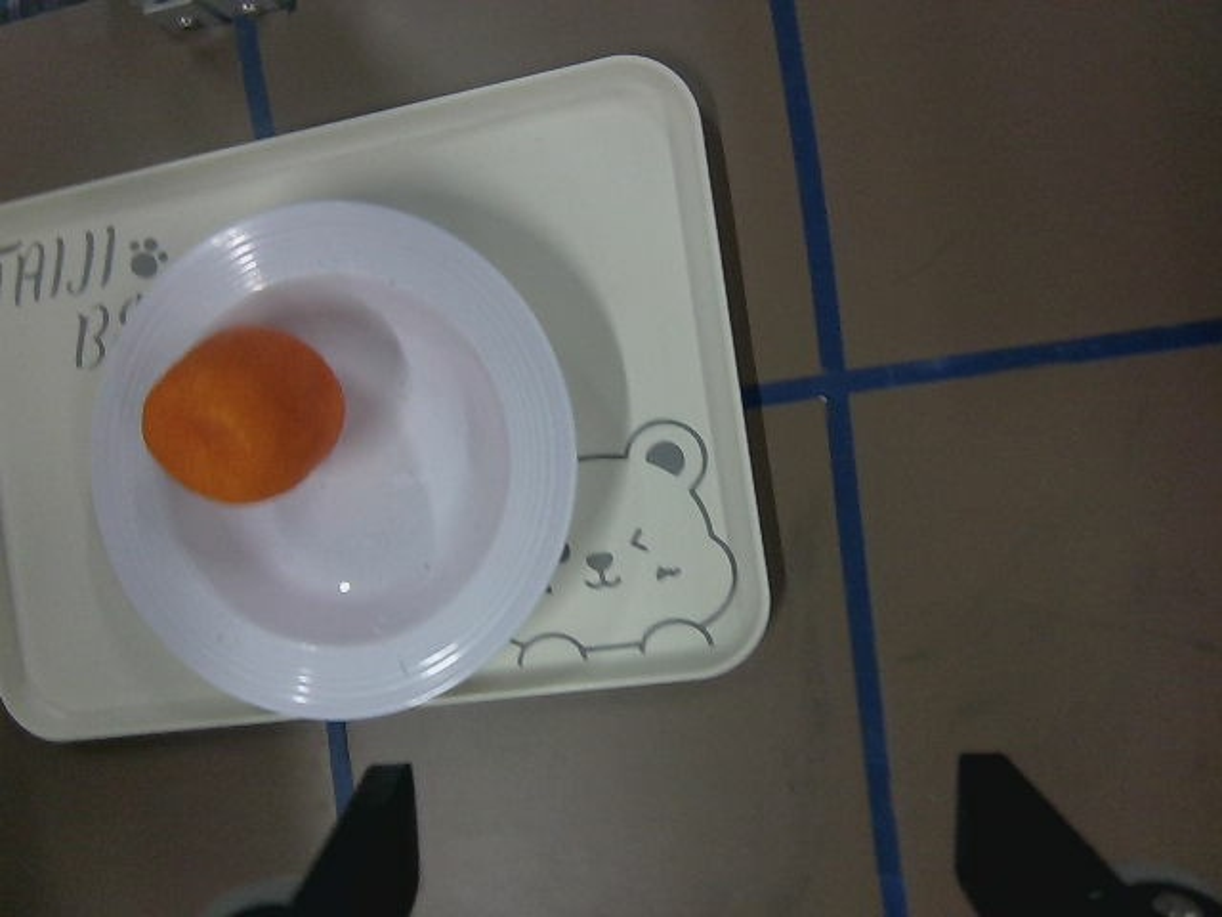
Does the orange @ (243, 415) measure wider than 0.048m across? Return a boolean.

True

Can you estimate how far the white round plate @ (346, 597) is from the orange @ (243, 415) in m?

It's about 0.108m.

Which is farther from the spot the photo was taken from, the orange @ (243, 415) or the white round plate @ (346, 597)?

The white round plate, by depth.

